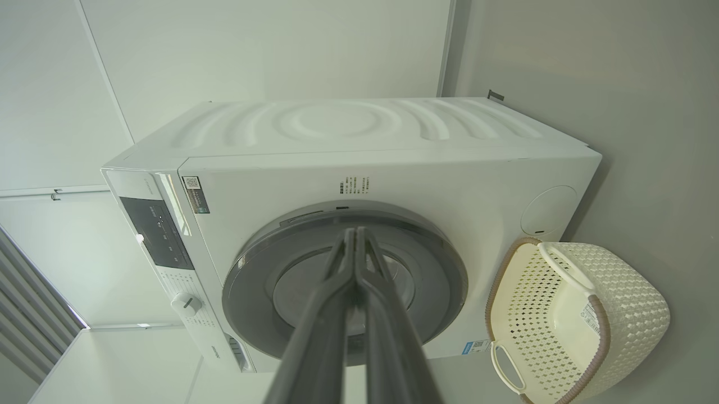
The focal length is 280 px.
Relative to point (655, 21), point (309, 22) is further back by 47.2 cm.
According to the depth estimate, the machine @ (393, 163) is 41.1 cm from the camera.
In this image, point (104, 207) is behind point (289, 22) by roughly 16.2 cm.
